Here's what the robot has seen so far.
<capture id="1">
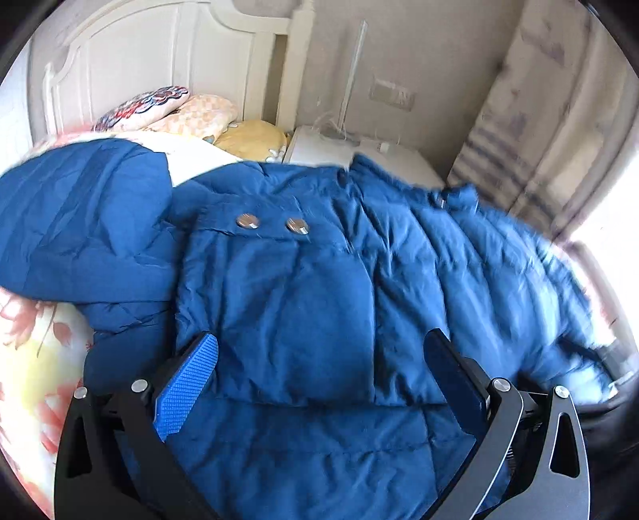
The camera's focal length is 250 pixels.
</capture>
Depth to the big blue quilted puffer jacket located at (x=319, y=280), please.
about 12.2 centimeters
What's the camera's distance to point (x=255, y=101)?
about 74.8 centimeters
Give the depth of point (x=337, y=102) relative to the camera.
about 77.7 centimeters
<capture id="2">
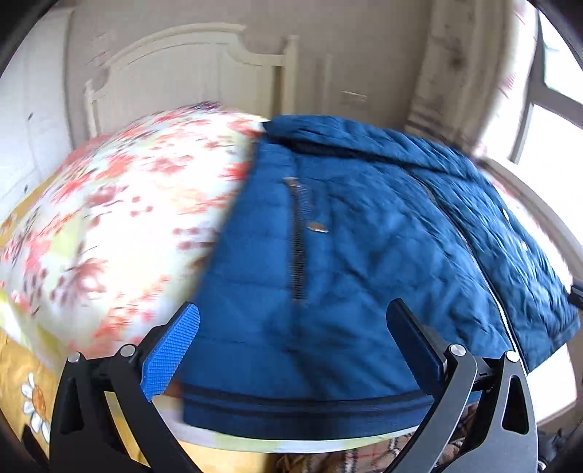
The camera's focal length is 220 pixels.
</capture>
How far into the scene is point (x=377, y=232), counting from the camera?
about 19.1 centimeters
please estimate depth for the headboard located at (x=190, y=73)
about 92.3 centimeters
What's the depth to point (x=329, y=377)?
about 9.8 centimeters
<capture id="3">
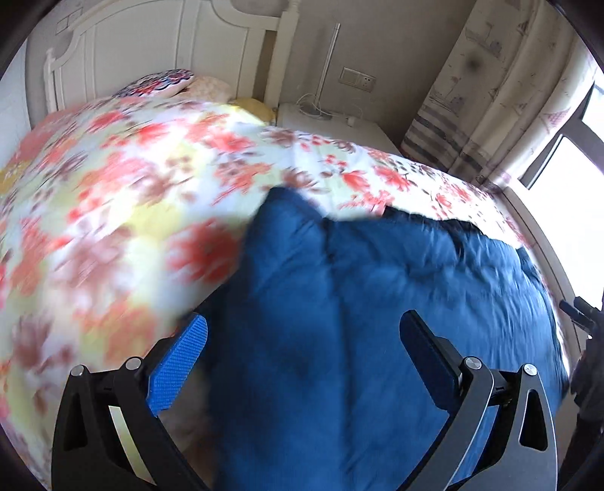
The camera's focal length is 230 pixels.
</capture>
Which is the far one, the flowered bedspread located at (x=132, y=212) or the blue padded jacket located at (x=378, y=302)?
the flowered bedspread
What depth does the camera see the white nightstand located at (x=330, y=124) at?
about 87.2 centimeters
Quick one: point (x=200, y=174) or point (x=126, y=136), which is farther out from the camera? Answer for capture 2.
point (x=126, y=136)
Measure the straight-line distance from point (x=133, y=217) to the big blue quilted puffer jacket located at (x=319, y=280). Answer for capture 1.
about 13.2 centimeters
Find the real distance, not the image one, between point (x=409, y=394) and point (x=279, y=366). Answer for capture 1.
about 6.3 centimeters
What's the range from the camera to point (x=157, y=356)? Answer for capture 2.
about 6.4 centimeters
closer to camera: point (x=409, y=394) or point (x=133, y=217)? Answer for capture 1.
point (x=409, y=394)
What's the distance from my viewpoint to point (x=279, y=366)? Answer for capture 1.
about 10.0 centimeters
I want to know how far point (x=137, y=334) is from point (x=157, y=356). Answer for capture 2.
about 9.5 centimeters
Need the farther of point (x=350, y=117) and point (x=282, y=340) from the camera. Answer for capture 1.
point (x=350, y=117)
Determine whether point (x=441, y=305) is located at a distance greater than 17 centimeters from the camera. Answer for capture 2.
no
